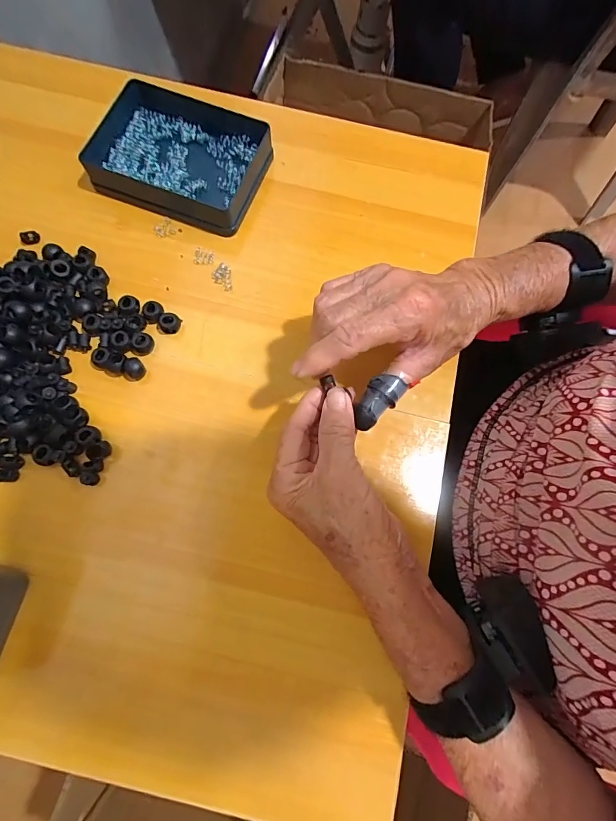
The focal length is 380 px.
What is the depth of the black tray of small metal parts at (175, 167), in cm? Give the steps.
Edge pixels: (97, 127), (260, 185)
Actual size ~ 16.5 cm
Apparent size = sqrt((260 - 97)**2 + (185 - 127)**2) = 173 px
Depth = focal length * actual size / apparent size = 380 * 16.5 / 173 = 36.2 cm
